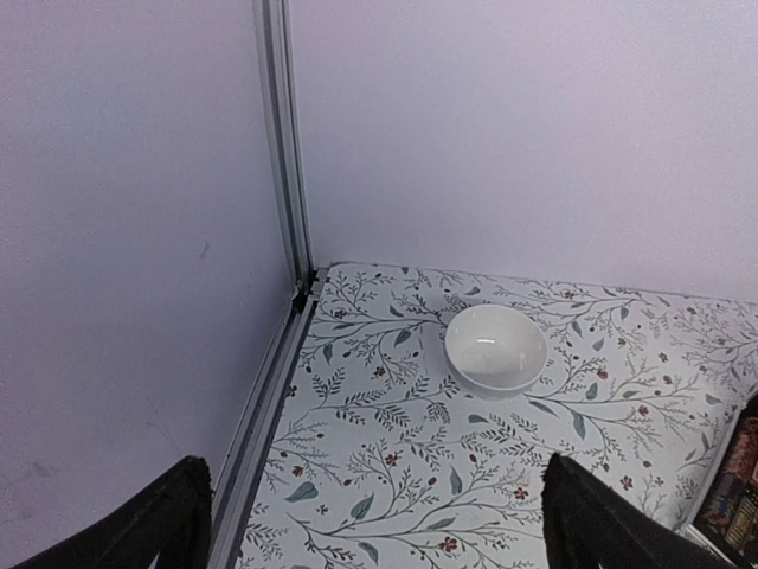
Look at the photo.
1. tool tip to the floral table cover located at (396, 468), distance please
(Unit: centimeters)
31.9 cm
